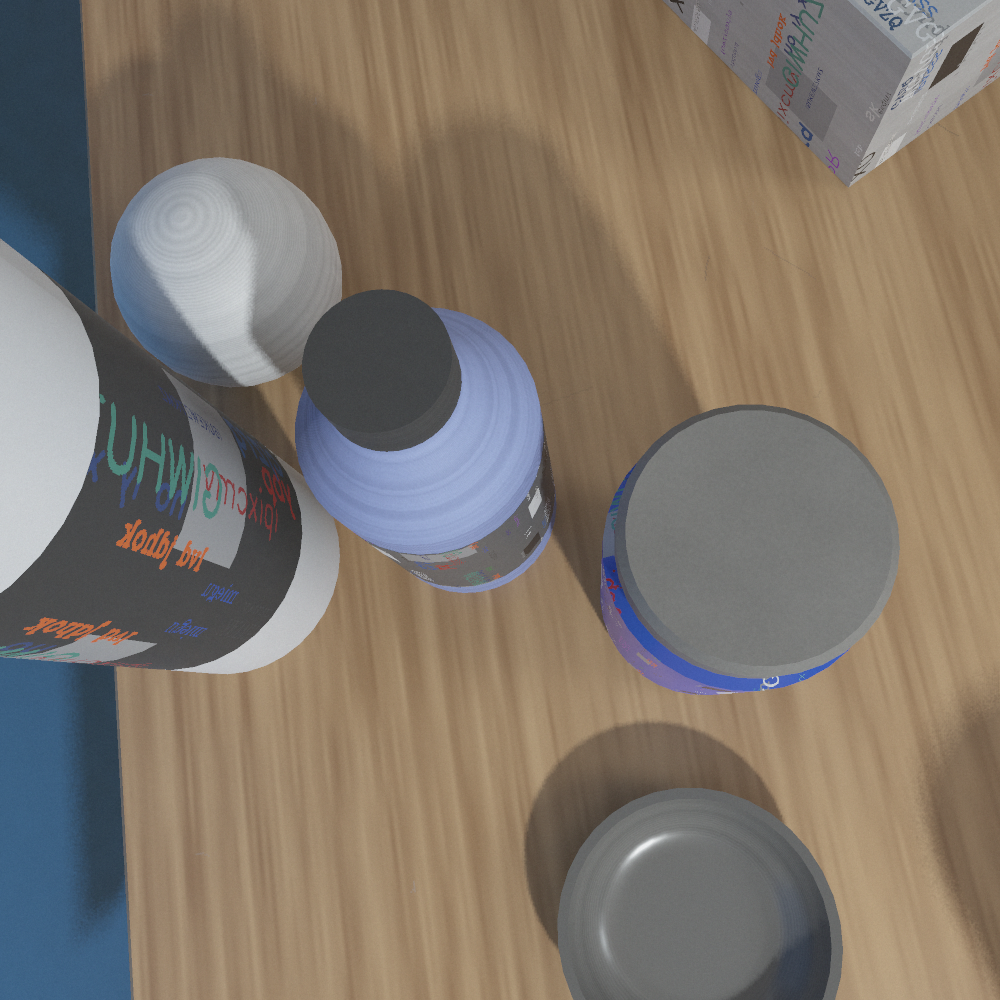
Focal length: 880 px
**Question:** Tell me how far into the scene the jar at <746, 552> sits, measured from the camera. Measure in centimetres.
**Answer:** 17.7

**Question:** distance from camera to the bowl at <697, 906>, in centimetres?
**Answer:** 26.0

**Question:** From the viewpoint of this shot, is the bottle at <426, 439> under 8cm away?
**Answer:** No

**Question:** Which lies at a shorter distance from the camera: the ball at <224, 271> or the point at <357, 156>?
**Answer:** ball at <224, 271>

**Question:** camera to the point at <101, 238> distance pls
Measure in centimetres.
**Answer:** 33.7

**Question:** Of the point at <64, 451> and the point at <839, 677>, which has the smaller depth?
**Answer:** point at <64, 451>

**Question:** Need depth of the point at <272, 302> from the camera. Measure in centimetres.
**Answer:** 26.1

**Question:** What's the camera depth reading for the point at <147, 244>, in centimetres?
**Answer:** 25.4

